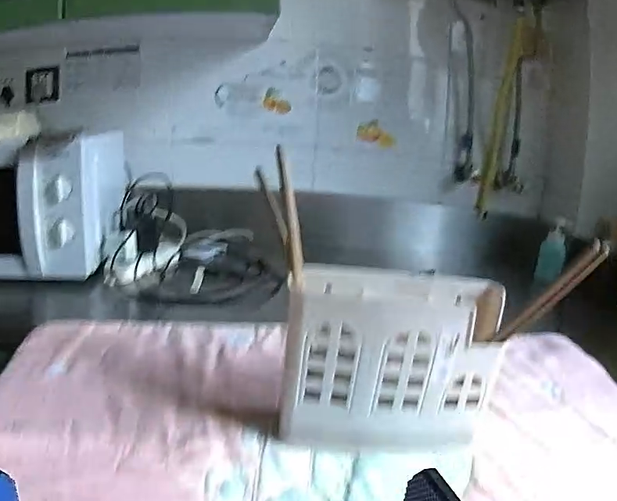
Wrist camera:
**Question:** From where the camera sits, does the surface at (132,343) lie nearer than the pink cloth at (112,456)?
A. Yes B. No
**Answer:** B

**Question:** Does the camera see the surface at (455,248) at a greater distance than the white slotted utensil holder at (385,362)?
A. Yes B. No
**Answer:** A

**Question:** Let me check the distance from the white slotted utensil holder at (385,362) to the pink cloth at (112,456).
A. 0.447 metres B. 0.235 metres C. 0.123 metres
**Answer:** B

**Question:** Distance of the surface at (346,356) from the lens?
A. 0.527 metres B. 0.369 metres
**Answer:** B

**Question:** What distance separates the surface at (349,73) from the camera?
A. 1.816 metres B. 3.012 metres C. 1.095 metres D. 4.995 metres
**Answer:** C

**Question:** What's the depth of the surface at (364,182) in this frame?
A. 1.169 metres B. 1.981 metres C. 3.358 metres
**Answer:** A

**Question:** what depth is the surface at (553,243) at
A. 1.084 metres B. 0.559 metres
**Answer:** A

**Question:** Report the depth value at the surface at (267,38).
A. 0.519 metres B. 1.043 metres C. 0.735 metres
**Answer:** B

